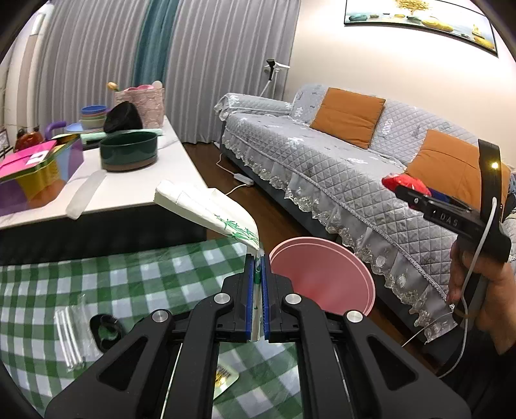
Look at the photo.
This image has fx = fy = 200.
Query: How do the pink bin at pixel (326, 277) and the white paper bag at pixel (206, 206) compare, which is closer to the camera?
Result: That would be the white paper bag.
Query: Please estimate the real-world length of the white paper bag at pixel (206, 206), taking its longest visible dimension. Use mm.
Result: It measures roughly 68 mm.
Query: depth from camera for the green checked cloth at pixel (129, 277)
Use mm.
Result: Roughly 252 mm from the viewpoint.
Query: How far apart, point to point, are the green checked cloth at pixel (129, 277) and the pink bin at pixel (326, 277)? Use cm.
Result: The distance is about 46.8 cm.
